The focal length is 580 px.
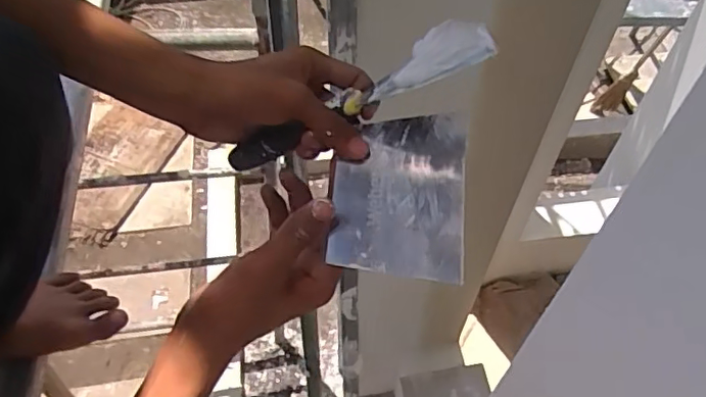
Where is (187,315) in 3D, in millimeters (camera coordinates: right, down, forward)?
(-103, 74, 372)

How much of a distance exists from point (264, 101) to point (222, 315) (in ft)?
0.461

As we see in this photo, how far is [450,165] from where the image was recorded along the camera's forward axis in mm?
387

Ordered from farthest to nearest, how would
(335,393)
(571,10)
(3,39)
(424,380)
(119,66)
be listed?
(335,393) > (424,380) > (571,10) > (119,66) > (3,39)

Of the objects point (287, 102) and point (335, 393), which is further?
point (335, 393)

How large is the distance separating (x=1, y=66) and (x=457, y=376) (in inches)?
62.63

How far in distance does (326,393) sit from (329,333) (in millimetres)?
244

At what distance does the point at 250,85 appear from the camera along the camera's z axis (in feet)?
1.248

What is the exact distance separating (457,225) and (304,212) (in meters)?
0.098

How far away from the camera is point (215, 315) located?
0.368 meters

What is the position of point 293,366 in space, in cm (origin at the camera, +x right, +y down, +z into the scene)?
(-21.8, 63.1, 219.0)

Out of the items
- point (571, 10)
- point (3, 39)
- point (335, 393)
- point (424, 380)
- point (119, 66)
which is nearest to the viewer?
point (3, 39)

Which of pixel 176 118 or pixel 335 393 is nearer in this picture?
pixel 176 118

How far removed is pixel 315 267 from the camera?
0.386 meters

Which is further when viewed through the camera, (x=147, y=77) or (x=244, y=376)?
(x=244, y=376)

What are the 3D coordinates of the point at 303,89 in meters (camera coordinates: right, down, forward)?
(-0.032, -0.074, 0.390)

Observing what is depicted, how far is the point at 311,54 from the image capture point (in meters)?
0.416

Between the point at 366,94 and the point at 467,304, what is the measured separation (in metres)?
1.532

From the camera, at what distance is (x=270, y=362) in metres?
2.219

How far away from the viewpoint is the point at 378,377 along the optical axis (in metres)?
2.056

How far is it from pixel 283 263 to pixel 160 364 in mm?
95

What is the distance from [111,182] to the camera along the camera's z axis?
4.537 ft

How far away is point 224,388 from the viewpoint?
208.5cm
